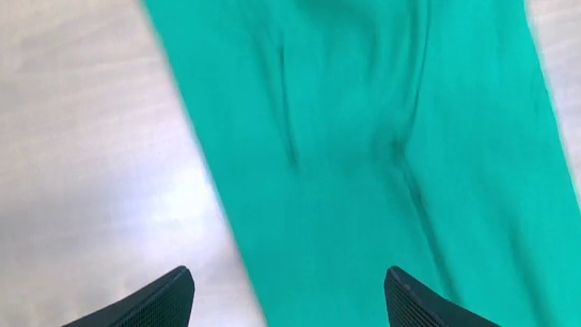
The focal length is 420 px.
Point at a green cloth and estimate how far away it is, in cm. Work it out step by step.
Pixel: (368, 100)
Edges: (234, 231), (551, 110)
Apparent size = √((551 − 234)² + (231 − 110)²) = 339 px
True size ≈ 23.1 cm
Distance = focal length × true size ÷ apparent size = 420 × 23.1 ÷ 339 = 28.6 cm
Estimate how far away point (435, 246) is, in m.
0.286
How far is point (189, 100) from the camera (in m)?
0.272
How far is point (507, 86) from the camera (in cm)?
27.8
